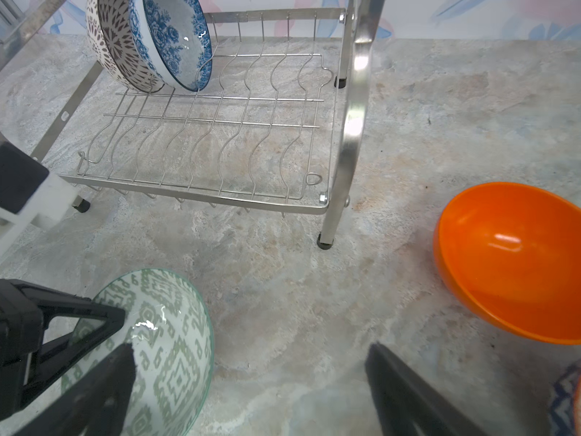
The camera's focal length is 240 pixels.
* **nearest to cam (the plain glossy orange bowl at x=524, y=263|the blue floral bowl at x=173, y=41):** The plain glossy orange bowl.
* **point x=283, y=102 to the plain glossy orange bowl at x=524, y=263 dist:** 306 mm.
* **point x=424, y=213 vs point x=9, y=154 closest:** Point x=9, y=154.
* **dist point x=391, y=301 to the blue floral bowl at x=173, y=41:** 388 mm.
